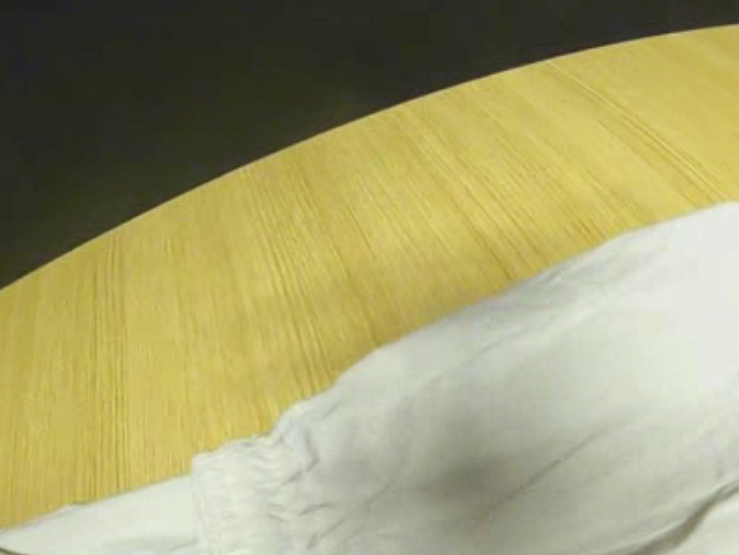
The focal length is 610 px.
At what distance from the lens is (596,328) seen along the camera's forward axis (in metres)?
0.228

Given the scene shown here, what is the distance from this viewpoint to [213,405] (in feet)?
1.013

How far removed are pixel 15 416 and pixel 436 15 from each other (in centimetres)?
43.1

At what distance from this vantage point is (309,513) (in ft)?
0.656

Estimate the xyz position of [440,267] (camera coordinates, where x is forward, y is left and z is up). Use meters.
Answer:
(0.330, -0.039, 0.007)

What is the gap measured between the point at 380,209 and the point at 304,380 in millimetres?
138

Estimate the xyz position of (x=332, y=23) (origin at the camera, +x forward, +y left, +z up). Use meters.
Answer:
(0.359, 0.011, 0.189)

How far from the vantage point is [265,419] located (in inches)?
11.54

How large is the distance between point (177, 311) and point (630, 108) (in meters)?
0.355

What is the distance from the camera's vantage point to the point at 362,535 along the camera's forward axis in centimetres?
20.0

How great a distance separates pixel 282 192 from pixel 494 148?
15.2 centimetres

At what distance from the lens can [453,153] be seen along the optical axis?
1.298 ft

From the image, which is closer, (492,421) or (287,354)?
(492,421)

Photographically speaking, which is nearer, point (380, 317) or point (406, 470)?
point (406, 470)

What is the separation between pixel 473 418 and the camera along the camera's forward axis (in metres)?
0.224

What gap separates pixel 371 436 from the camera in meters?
0.226

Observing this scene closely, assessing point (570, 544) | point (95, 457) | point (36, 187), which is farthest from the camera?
point (36, 187)

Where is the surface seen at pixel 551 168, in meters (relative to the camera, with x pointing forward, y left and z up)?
(0.361, -0.117, 0.081)

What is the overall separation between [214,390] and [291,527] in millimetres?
138

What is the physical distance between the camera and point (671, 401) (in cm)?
20.1

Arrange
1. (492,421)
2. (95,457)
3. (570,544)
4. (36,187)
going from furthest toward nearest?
(36,187), (95,457), (492,421), (570,544)

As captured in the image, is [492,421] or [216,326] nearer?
[492,421]

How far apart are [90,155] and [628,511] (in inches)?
15.33
